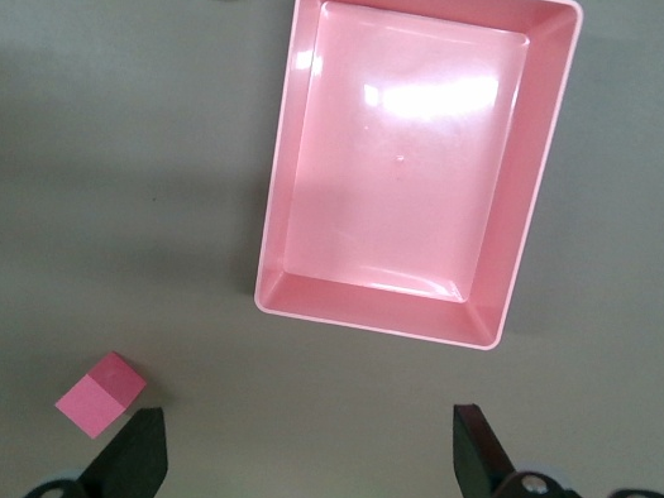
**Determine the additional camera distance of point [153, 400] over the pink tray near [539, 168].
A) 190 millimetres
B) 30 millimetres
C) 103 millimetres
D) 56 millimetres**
A) 190 millimetres

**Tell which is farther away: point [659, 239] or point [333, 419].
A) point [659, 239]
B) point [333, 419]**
B) point [333, 419]

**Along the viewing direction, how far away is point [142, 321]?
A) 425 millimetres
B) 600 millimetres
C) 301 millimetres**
B) 600 millimetres

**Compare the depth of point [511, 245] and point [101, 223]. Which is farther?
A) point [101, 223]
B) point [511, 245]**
A) point [101, 223]

